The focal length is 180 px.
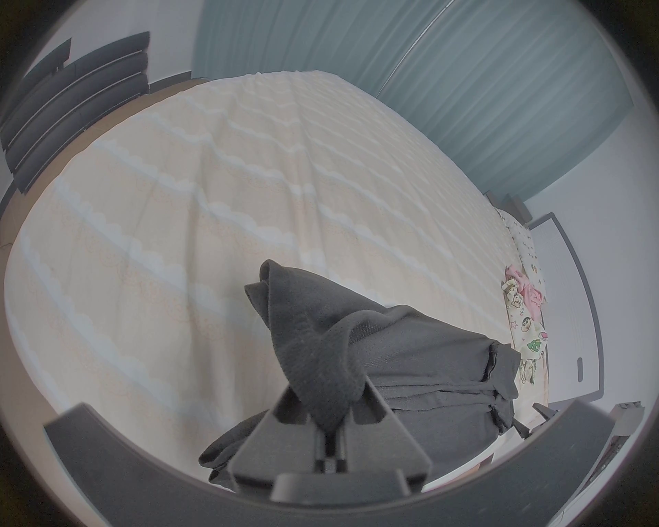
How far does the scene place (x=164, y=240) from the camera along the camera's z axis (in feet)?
0.35

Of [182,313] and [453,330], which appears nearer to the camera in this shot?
[182,313]

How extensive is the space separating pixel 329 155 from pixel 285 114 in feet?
0.42

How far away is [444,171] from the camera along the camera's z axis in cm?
61.8

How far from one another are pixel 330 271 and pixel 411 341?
10.9 cm

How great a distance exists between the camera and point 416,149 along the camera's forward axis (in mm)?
546

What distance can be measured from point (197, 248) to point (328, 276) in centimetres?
11.4

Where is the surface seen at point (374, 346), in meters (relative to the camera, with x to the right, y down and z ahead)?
(0.040, 0.071, 0.143)

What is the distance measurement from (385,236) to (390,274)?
55 mm

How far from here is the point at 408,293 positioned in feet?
0.68

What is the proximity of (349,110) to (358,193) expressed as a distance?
401 mm

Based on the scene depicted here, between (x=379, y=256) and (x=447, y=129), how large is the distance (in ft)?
4.92

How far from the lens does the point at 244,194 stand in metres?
0.16

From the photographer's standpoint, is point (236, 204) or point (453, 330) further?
point (453, 330)

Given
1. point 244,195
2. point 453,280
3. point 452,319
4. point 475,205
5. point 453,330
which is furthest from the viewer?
point 475,205

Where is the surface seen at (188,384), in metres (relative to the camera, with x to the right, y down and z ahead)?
(-0.091, 0.079, 0.083)

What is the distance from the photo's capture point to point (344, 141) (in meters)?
0.30

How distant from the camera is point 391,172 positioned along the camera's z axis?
0.33m

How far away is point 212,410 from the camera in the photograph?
82 mm

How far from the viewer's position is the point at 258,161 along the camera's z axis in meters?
0.18

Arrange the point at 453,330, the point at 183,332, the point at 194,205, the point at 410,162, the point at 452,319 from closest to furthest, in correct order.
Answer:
the point at 183,332 → the point at 194,205 → the point at 453,330 → the point at 452,319 → the point at 410,162

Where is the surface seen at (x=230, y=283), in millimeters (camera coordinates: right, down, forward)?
(-73, 15, 123)
